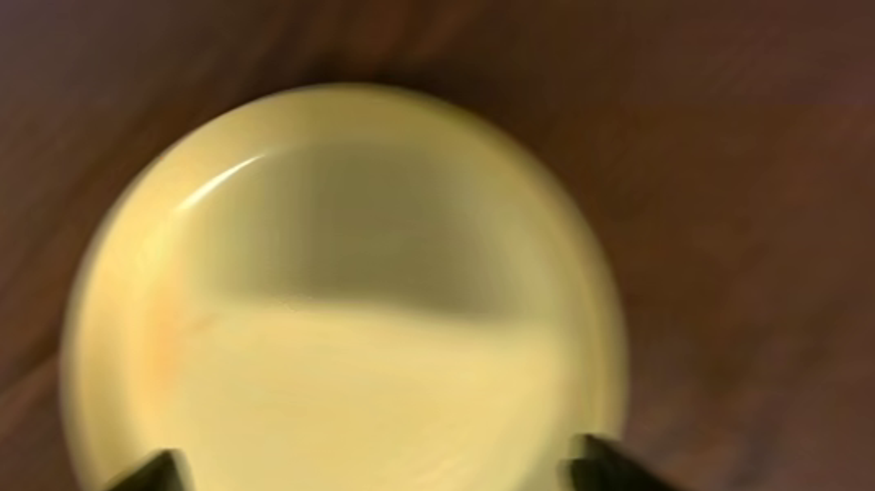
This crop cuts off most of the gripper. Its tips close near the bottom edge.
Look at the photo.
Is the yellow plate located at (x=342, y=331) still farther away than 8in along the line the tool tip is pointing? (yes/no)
no
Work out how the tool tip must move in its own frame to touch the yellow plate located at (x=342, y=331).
left 0.3in, down 0.8in and forward 3.7in
